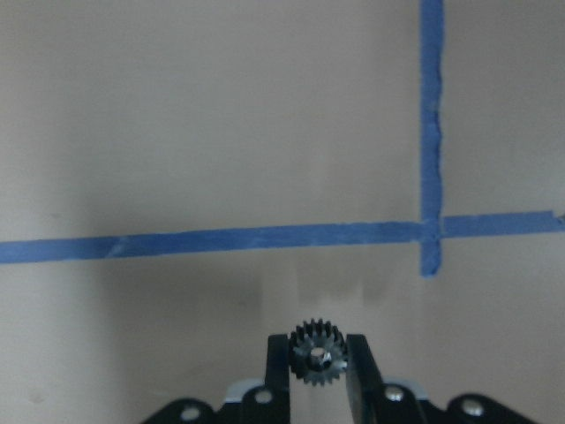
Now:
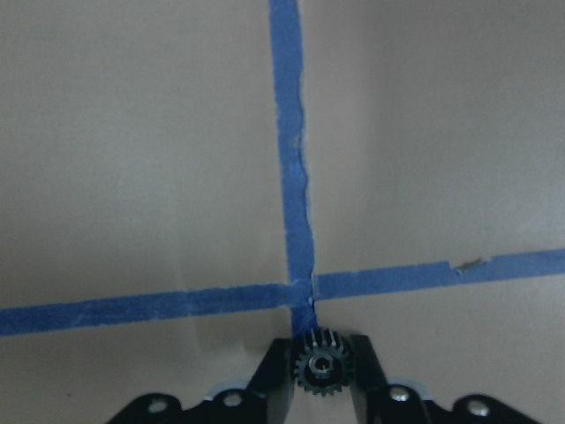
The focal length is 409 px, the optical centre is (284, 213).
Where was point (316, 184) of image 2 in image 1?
[449, 141]
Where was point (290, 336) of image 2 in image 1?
[417, 267]
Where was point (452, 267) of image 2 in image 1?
[555, 216]
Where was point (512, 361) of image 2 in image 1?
out of view
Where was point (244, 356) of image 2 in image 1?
[381, 283]
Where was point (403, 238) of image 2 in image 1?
[516, 189]
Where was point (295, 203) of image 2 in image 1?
[430, 156]
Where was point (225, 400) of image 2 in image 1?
on the gripper
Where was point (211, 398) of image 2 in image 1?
on the gripper
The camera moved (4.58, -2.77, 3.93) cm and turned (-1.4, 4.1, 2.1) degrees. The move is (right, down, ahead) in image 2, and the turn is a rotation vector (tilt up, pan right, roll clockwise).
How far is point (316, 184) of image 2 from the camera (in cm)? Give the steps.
In image 1: (449, 141)
Lens distortion: small
Corrected for the turn = (449, 141) rotated by (1.4, -4.1, -2.1) degrees = (414, 127)
Parallax in x = 414 - 316 = 98 px
Pixels from centre = 414 - 284 = 130 px
Depth = (focal length × move right - pixels from centre × move ahead) / parallax = (409 × 4.58 - 130 × 3.93) / 98 = (1873.22 - 510.9) / 98 = 1362.32 / 98 = 13.9 cm
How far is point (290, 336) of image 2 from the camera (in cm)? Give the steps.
In image 1: (417, 267)
Lens distortion: small
Corrected for the turn = (417, 267) rotated by (1.4, -4.1, -2.1) degrees = (387, 252)
Parallax in x = 387 - 290 = 97 px
Pixels from centre = 387 - 284 = 103 px
Depth = (focal length × move right - pixels from centre × move ahead) / parallax = (409 × 4.58 - 103 × 3.93) / 97 = (1873.22 - 404.79) / 97 = 1468.43 / 97 = 15.1 cm
